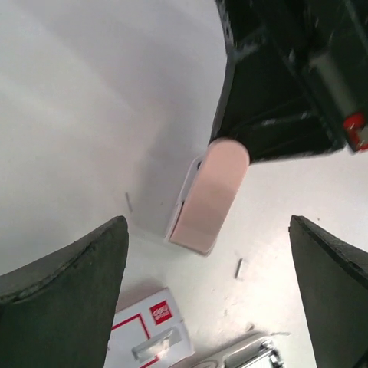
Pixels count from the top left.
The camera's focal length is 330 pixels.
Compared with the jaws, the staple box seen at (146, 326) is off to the left.
